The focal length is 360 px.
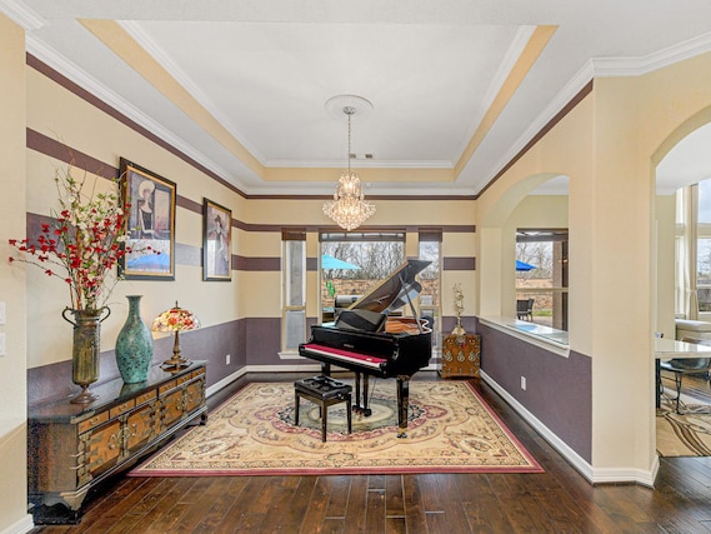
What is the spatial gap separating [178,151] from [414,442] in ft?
13.0

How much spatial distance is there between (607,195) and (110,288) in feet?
13.4

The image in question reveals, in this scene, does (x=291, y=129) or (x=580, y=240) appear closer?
(x=580, y=240)

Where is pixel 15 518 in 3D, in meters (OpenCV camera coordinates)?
(-1.97, 1.46, 2.15)

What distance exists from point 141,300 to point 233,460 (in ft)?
5.60

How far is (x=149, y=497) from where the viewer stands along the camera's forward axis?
8.50 ft

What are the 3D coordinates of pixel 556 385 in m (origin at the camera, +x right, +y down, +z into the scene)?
(1.83, 1.08, 3.21)

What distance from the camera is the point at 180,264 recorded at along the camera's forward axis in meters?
4.18

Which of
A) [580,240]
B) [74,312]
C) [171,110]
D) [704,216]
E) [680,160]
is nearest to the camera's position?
[74,312]

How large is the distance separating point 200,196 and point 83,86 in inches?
72.7

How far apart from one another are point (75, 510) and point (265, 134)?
3936mm

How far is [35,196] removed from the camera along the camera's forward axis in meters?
2.49

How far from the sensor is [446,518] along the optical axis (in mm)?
2278

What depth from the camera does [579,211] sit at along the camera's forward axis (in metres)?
2.89

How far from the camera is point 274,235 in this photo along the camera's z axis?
608 cm

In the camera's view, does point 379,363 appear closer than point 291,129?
Yes

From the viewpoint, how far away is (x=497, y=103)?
3366 millimetres

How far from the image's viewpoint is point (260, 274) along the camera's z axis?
19.8 feet

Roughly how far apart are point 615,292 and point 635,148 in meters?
1.08

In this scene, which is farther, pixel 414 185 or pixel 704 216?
pixel 704 216

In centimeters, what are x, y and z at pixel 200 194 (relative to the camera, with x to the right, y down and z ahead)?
(-196, -92, 462)

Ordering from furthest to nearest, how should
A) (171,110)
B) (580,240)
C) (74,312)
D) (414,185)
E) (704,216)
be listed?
(704,216) → (414,185) → (171,110) → (580,240) → (74,312)

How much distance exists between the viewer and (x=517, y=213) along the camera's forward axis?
6.34m
